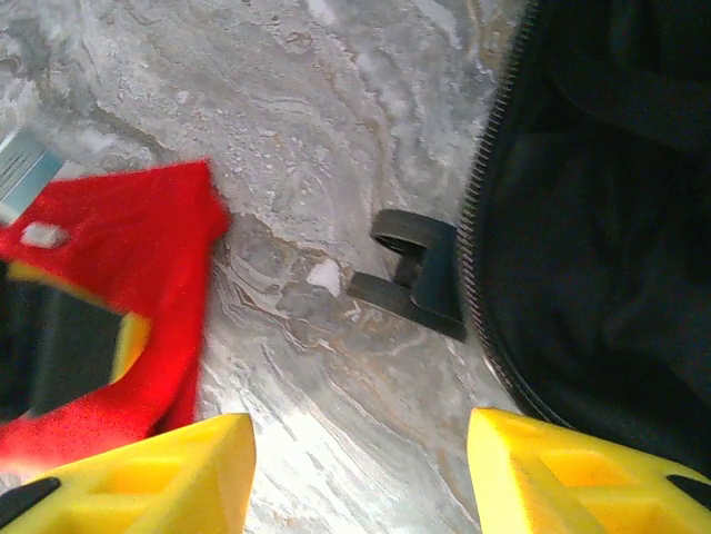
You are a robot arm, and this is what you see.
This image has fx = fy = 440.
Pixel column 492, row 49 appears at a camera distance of 23.7 centimetres.
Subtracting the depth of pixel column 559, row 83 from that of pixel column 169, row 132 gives 18.4 centimetres.
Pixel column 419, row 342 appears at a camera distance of 21.7 centimetres.
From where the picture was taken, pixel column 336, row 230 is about 24.6 centimetres away.
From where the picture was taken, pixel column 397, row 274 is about 19.2 centimetres away.
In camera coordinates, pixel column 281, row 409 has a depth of 23.4 centimetres.
